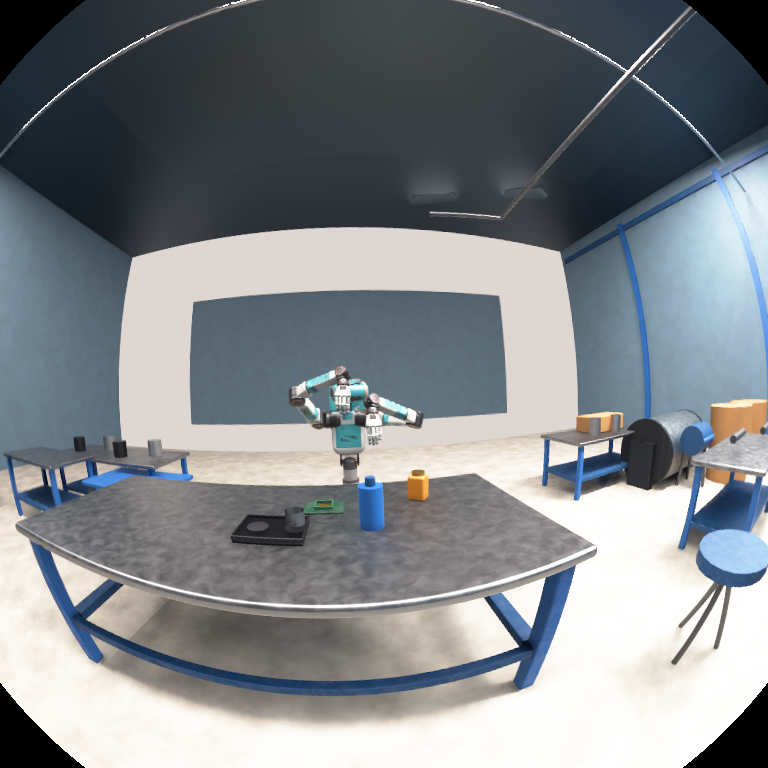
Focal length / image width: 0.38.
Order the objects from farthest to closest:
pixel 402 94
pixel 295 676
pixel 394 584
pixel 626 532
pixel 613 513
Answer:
pixel 402 94 > pixel 613 513 > pixel 626 532 > pixel 295 676 > pixel 394 584

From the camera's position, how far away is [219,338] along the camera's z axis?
1255.3cm

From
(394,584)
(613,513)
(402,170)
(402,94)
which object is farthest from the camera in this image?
(402,170)

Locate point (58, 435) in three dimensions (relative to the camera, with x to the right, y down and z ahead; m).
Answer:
(-7.794, 1.233, 3.785)

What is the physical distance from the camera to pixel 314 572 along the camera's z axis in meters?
0.750

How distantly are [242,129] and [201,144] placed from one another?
893 millimetres

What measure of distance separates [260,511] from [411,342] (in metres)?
12.863

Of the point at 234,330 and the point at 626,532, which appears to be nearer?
the point at 626,532

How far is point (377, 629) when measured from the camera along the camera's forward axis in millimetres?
1290

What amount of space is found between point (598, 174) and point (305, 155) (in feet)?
20.771

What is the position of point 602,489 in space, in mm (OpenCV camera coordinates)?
(2831, 1367, 2891)

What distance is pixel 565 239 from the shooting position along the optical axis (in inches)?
290.24

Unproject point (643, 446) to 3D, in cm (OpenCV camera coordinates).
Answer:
(327.1, 78.8, 261.5)

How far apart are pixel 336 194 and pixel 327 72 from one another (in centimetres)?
337.4

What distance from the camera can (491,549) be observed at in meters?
0.833

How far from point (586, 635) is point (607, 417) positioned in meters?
3.000

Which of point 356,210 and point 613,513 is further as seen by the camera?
point 356,210

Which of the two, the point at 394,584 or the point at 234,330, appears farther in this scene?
the point at 234,330

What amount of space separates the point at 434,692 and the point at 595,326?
30.930ft

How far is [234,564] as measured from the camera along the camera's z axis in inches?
29.04

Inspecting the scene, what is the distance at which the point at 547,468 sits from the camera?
3395 millimetres

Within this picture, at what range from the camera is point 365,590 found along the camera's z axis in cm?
66.7

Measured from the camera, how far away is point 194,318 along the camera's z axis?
487.79 inches
